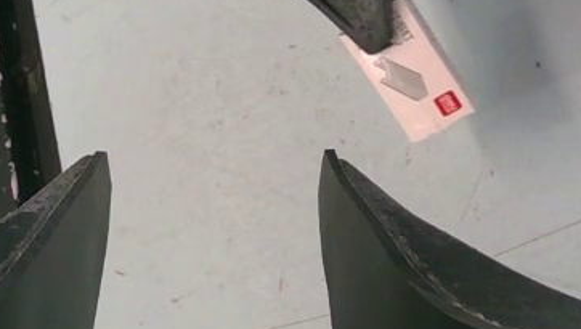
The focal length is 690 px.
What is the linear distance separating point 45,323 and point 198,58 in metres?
0.305

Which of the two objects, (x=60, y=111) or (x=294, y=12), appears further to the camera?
(x=60, y=111)

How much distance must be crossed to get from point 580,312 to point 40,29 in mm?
421

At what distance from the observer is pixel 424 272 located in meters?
0.090

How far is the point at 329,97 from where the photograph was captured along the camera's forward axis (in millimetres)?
355

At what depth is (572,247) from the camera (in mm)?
304

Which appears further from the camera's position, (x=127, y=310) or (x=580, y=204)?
(x=127, y=310)

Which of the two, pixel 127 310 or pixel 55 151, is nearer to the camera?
pixel 127 310

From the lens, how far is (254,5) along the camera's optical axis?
38.0 cm

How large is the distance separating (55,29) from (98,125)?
3.14 inches

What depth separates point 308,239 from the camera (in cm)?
34.5

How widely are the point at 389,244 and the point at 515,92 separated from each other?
0.803ft

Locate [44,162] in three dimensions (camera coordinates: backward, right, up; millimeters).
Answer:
(-423, -155, 1)

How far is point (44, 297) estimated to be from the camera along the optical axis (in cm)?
9.3

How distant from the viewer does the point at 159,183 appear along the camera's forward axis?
38.2 cm

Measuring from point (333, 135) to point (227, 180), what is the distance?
61mm

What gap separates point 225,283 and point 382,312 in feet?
0.874

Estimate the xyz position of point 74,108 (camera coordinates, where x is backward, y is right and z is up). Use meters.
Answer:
(-0.413, -0.133, 0.034)

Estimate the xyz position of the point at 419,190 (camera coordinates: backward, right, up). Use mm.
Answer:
(-331, 59, -11)

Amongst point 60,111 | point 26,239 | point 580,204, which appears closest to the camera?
point 26,239

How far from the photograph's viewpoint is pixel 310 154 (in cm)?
35.3

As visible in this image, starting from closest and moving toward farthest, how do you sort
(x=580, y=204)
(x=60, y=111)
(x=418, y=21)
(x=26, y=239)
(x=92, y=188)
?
(x=26, y=239) → (x=92, y=188) → (x=418, y=21) → (x=580, y=204) → (x=60, y=111)

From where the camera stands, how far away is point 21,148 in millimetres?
427
